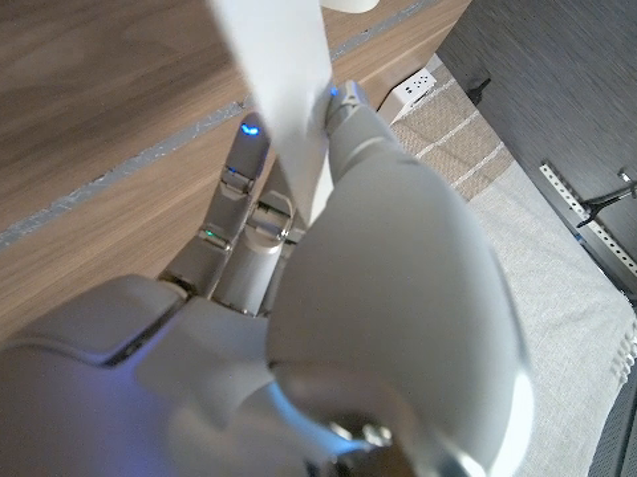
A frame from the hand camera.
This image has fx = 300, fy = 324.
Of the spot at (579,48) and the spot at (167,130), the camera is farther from the spot at (579,48).
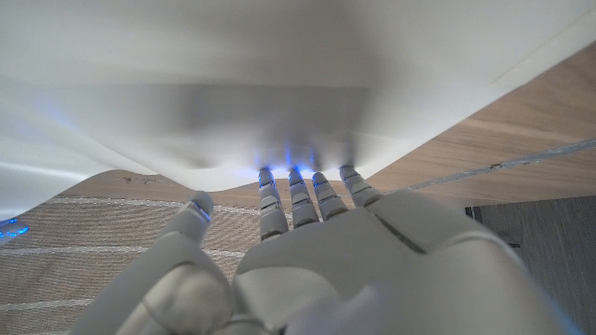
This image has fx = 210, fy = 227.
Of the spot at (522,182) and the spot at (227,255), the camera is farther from the spot at (227,255).
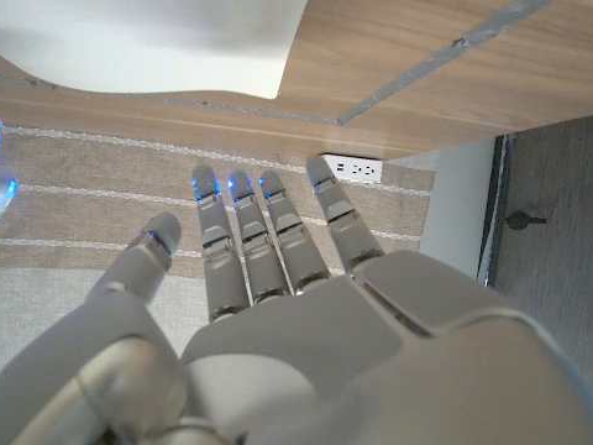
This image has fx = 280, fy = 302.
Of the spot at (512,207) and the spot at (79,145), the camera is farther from the spot at (512,207).
